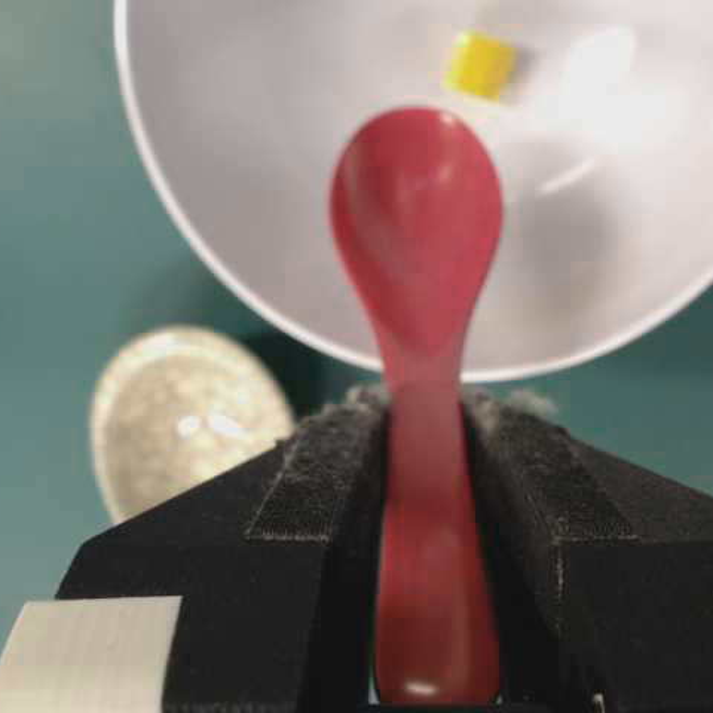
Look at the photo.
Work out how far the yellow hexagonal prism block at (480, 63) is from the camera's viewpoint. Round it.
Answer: 25 cm
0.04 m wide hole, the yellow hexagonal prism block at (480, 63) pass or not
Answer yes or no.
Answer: yes
